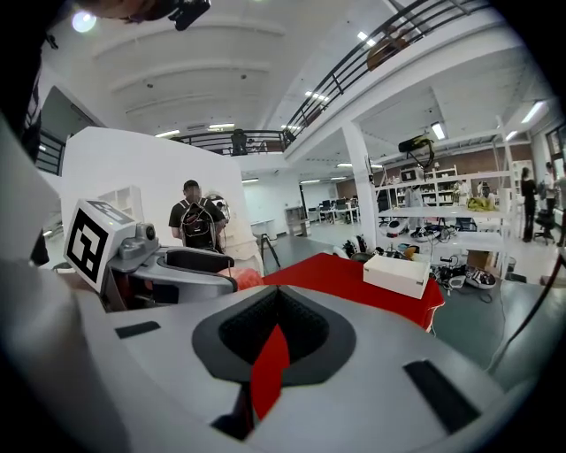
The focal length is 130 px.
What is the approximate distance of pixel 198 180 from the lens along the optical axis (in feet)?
6.09

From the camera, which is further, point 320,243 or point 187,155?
point 320,243

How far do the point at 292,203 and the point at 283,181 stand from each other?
0.96 metres

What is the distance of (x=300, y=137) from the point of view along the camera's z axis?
299.0 centimetres

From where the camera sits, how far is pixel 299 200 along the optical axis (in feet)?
17.98

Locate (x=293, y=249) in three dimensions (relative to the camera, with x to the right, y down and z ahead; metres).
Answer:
(0.337, 0.706, 3.537)

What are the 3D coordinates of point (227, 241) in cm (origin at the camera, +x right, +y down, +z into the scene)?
(-83.9, 30.6, 203.5)

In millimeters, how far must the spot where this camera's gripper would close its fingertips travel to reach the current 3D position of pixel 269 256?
3313

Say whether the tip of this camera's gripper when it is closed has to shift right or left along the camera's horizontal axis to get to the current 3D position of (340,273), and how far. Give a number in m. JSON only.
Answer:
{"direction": "right", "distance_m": 0.306}

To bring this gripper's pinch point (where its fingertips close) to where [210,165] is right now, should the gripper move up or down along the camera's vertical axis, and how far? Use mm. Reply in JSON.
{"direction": "up", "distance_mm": 989}

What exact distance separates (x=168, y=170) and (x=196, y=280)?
246.2 centimetres

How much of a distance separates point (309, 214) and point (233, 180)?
4.60 m

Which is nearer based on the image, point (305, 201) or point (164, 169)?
point (164, 169)

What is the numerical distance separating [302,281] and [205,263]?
55.5 cm

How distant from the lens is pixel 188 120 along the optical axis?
4.50 meters

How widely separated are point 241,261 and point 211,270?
1.98 m

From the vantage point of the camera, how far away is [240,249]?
5.736 ft

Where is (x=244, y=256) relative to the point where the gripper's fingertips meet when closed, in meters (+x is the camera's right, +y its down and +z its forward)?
(-0.484, 0.402, 1.655)

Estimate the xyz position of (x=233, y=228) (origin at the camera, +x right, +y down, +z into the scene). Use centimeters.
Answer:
(-75.0, 9.6, 208.5)

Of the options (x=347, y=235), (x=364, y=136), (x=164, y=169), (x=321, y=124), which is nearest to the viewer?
(x=164, y=169)

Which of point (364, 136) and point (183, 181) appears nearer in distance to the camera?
point (183, 181)

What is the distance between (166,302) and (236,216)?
2118 millimetres

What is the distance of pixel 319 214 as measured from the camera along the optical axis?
20.317 ft

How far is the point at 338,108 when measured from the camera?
1.79 m

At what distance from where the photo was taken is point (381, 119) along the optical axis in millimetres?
1984

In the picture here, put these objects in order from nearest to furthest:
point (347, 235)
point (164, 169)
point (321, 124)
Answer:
point (164, 169), point (321, 124), point (347, 235)

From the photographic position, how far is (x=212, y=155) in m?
1.95
